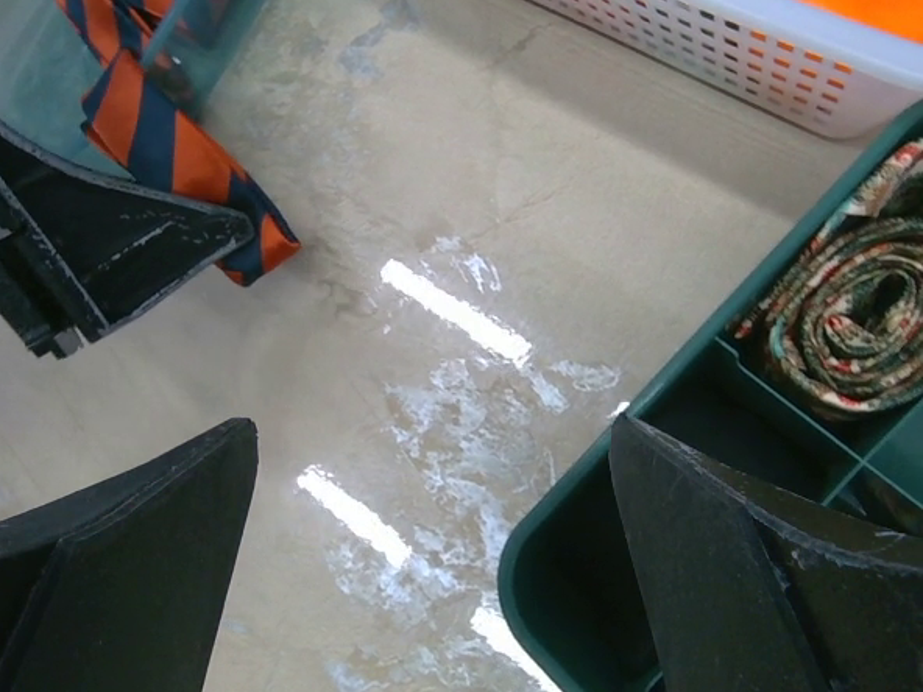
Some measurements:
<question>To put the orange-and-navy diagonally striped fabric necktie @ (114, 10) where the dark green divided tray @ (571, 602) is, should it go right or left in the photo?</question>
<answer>right</answer>
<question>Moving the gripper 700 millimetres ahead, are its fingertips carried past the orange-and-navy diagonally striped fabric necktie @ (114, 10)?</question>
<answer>yes</answer>
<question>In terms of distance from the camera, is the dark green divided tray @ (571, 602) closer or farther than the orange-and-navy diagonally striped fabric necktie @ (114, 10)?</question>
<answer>closer</answer>
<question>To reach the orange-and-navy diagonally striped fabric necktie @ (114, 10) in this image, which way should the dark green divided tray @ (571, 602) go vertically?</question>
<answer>up</answer>
